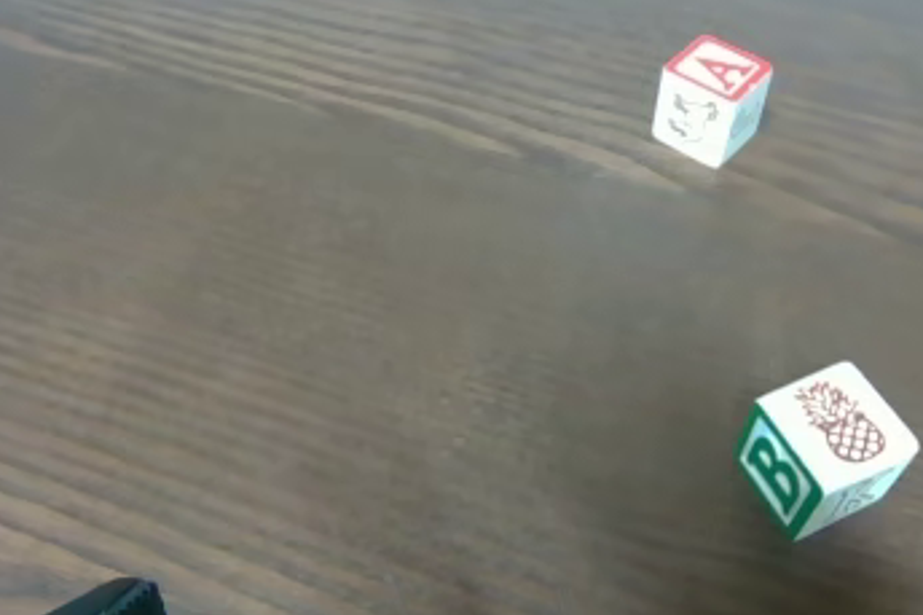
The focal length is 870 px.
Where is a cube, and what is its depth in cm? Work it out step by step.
Position in the image: (827, 452)
Opposite edges: (756, 489), (887, 404)
Size in pixels = √((887 − 756)² + (489 − 404)²) = 156 px
True size ≈ 4.0 cm
Distance from the camera = focal length × true size / size in pixels = 870 × 4.0 / 156 = 22.3 cm
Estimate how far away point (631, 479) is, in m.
0.24
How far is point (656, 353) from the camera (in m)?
0.26
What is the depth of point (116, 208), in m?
0.29
